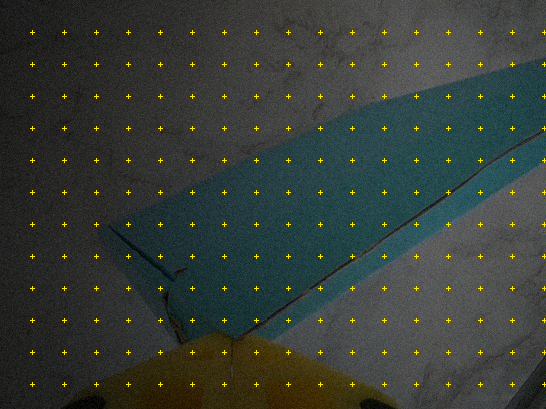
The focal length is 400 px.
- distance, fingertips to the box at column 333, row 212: 6 centimeters.
